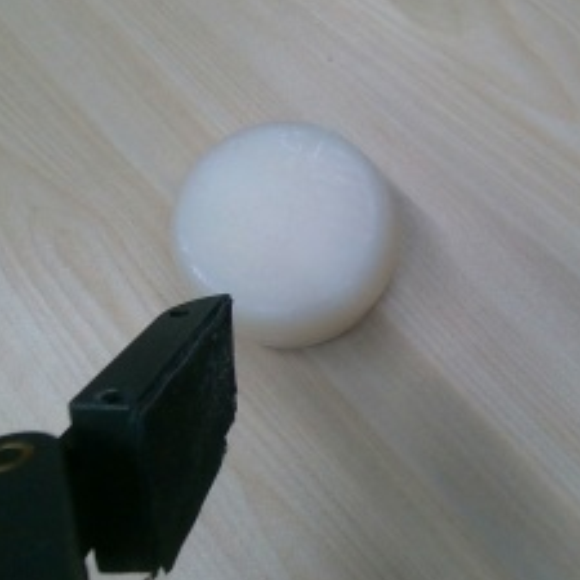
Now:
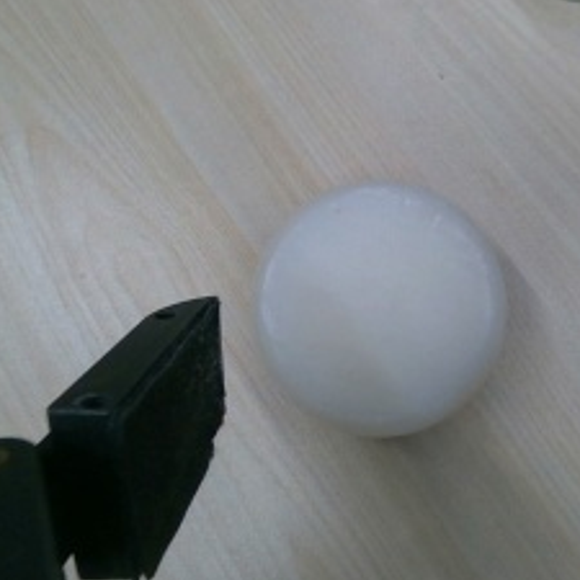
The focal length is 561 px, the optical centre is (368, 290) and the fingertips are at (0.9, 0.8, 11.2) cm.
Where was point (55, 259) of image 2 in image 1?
[2, 247]
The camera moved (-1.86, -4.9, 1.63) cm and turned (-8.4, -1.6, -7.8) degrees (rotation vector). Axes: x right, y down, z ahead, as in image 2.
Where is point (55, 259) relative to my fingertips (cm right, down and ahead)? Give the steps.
In image 1: (2, 247)
Lens distortion: small
Corrected for the turn = (2, 247) rotated by (8.4, 1.6, 7.8) degrees = (29, 115)
Parallax in y = 115 - 259 = -144 px
Pixels from centre = 115 - 290 = -175 px
Depth = (focal length · move down - pixels from centre · move ahead) / parallax = (561 · (-4.9) - (-175) · 1.63) / (-144) = (-2748.9 - (-285.25)) / (-144) = -2463.65 / (-144) = 17.1 cm
Right of the camera = (x - centre x) · depth / focal length = (55 - 368) · 17.1 / 561 = -9.5 cm
Down from the camera = (y - centre y) · depth / focal length = (259 - 290) · 17.1 / 561 = -0.9 cm
Offset = (right, down, depth) - fingertips = (-9.5, -0.9, 17.1) - (0.9, 0.8, 11.2) = (-10.4, -1.7, 5.9) cm
Would the fingertips close on that exact spot? no
